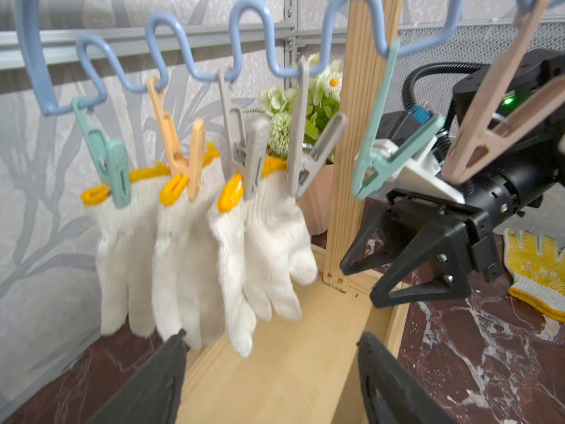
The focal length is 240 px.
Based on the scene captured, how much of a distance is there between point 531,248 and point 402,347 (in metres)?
0.390

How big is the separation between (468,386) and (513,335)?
0.127 meters

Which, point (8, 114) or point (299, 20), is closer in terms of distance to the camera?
point (8, 114)

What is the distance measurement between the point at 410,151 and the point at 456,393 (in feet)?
1.146

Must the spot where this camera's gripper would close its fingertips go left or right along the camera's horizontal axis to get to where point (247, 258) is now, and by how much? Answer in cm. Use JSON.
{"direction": "left", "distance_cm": 2.8}

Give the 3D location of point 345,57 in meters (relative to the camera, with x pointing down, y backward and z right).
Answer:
(-0.158, -0.263, 0.069)

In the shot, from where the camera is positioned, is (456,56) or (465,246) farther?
(456,56)

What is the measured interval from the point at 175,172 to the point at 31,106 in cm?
27.4

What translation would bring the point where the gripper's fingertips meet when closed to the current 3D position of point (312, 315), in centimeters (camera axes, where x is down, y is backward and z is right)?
(11.7, -31.8, 5.5)

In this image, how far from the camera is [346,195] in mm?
345

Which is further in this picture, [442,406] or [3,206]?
[442,406]

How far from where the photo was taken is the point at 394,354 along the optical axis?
1.051 ft

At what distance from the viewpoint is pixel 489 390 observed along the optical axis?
0.335 m

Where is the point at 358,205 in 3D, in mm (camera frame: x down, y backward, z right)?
(-9, -343, 106)

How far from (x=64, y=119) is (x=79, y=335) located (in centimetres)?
33.5

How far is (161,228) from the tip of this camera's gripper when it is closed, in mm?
121

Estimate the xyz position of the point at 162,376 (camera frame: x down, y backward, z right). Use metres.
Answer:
(0.050, -0.076, -0.039)

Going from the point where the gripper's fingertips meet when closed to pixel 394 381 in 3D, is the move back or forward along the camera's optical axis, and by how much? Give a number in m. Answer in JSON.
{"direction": "back", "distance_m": 0.025}

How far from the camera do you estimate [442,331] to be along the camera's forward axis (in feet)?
1.307

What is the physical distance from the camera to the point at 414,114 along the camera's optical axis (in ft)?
0.614

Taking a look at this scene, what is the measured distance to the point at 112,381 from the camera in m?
0.339

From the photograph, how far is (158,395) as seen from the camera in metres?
0.073

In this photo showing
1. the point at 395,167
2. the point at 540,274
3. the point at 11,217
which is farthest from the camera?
the point at 540,274

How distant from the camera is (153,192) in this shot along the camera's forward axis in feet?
0.626

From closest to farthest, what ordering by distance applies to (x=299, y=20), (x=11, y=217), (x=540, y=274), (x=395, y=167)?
(x=395, y=167)
(x=11, y=217)
(x=540, y=274)
(x=299, y=20)

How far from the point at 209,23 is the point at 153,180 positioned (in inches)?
16.32

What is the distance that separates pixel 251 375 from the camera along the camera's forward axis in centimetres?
34.1
